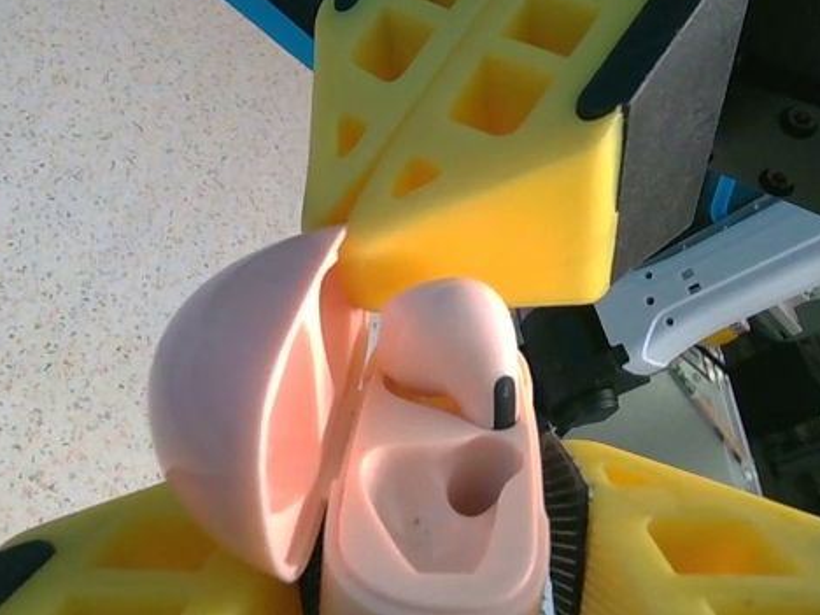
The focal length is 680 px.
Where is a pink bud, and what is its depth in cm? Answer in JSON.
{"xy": [449, 339], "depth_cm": 7.5}
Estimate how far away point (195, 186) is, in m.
0.471
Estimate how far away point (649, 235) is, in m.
0.105
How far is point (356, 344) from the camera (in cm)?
8.4
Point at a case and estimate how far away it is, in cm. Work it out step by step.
Location: (433, 523)
Edges: (153, 436), (537, 436)
Size in the image = 537 - 153 = 384 px
Real size ≈ 3.8 cm
Depth = focal length · real size / size in the image = 680 · 3.8 / 384 = 6.7 cm
